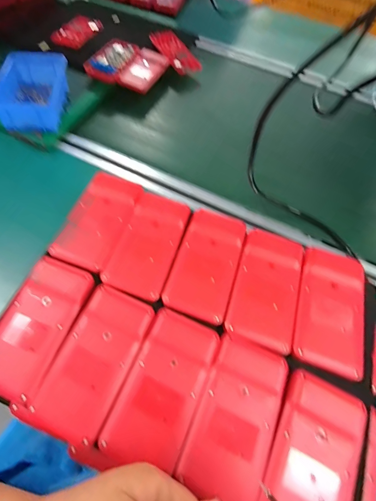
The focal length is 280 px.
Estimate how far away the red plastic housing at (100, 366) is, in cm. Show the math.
Edges: (125, 294), (56, 437)
Physical size: about 14.2 cm
Size in the image = sqrt((125 - 56)^2 + (437 - 294)^2) = 159 px
Depth = focal length * physical size / size in the image = 280 * 14.2 / 159 = 25.0 cm
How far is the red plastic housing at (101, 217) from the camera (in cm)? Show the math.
Edges: (117, 177), (71, 264)
Physical size: about 11.0 cm
Size in the image = sqrt((117 - 71)^2 + (264 - 177)^2) = 98 px
Depth = focal length * physical size / size in the image = 280 * 11.0 / 98 = 31.4 cm
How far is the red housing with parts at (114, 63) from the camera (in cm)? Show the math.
Edges: (124, 40), (95, 79)
Physical size: about 9.5 cm
Size in the image = sqrt((124 - 95)^2 + (79 - 40)^2) = 49 px
Depth = focal length * physical size / size in the image = 280 * 9.5 / 49 = 54.3 cm
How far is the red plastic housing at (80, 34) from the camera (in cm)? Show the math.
Edges: (59, 46), (94, 19)
Physical size: about 9.8 cm
Size in the image = sqrt((94 - 59)^2 + (46 - 19)^2) = 44 px
Depth = focal length * physical size / size in the image = 280 * 9.8 / 44 = 62.4 cm
